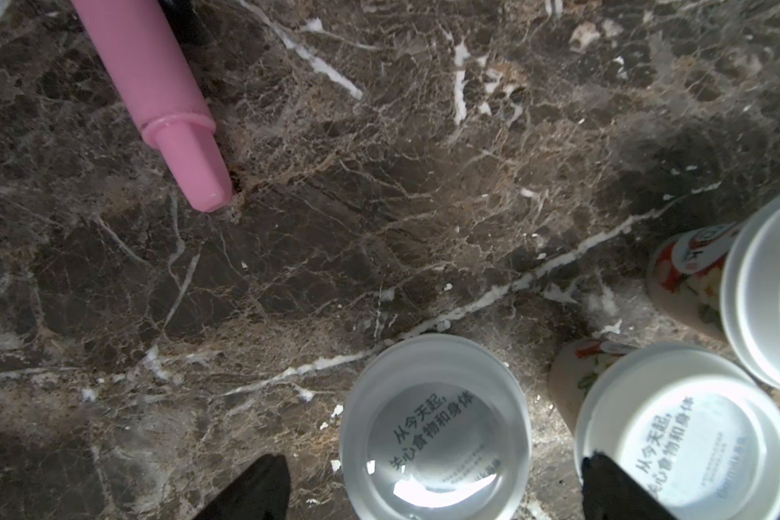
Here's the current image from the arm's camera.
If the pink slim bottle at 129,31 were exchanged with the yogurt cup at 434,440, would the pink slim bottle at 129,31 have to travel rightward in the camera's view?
yes
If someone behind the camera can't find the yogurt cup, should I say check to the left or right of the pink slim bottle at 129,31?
right
